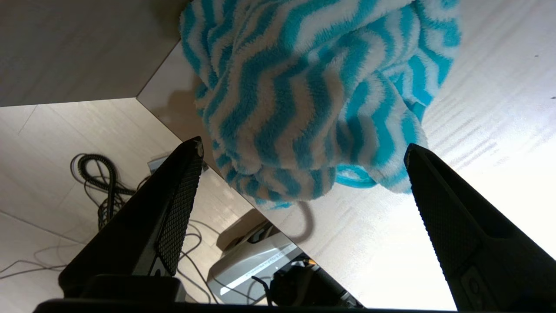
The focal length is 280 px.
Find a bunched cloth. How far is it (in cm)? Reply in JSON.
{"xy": [312, 86], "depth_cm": 13.2}
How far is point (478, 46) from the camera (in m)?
0.23
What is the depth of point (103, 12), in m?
0.16
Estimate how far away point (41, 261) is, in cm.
125.5
